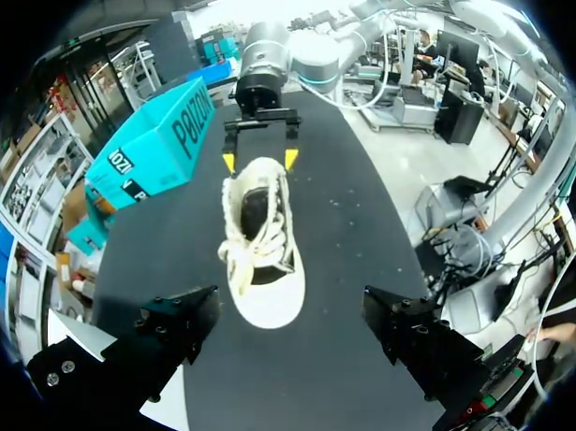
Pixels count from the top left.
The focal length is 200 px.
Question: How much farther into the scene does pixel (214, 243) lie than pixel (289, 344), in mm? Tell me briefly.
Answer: Estimated 101 millimeters.

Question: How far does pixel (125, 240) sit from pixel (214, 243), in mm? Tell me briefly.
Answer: 264 millimeters

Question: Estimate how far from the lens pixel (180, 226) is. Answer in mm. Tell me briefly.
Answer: Pixel (180, 226) sits about 343 millimeters away.

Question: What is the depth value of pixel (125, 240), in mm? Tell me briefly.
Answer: About 349 millimeters.

